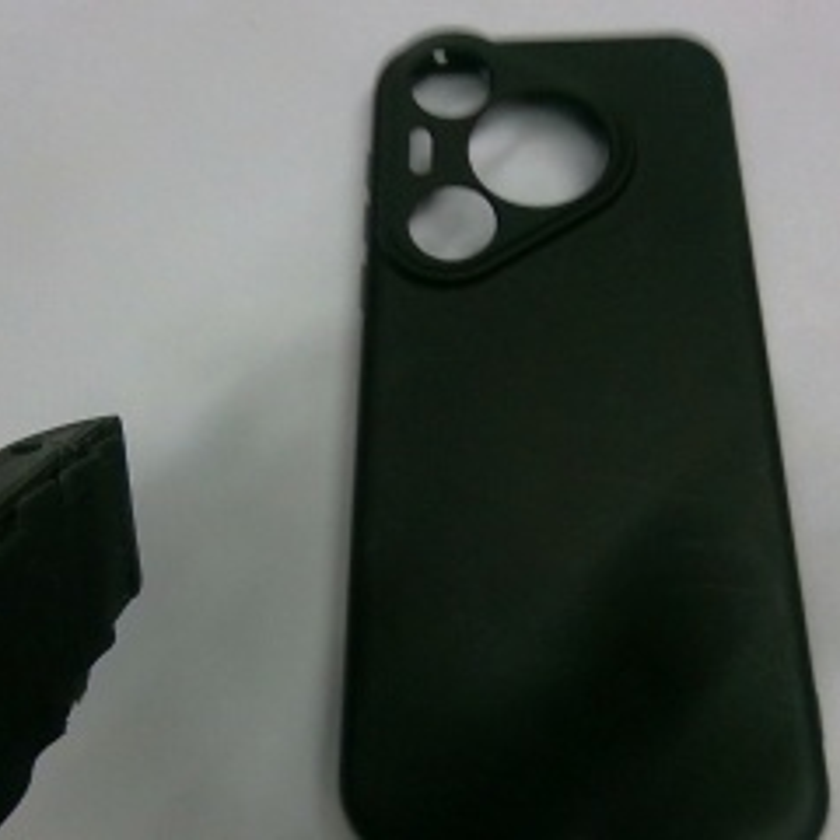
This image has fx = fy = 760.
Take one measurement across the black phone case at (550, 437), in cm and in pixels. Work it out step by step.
Actual size ≈ 7.4 cm
Edge pixels: (362, 437), (775, 437)
Size in the image = 775 − 362 = 413 px
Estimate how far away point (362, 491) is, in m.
0.138
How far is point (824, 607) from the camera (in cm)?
13.3
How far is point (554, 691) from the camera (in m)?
0.123
